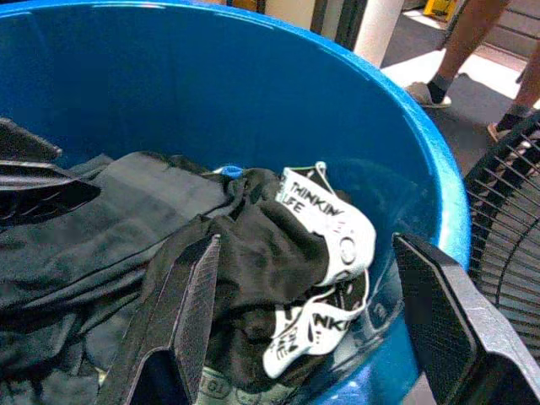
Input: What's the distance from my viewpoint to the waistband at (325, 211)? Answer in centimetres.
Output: 22.9 centimetres
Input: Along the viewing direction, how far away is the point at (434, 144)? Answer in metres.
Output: 0.178 metres
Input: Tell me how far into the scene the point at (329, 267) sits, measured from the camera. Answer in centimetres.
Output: 18.5 centimetres
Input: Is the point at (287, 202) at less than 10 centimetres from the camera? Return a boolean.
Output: false
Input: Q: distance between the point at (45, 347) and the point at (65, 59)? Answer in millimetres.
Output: 206 millimetres
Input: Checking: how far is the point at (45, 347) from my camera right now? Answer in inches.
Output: 7.8 inches
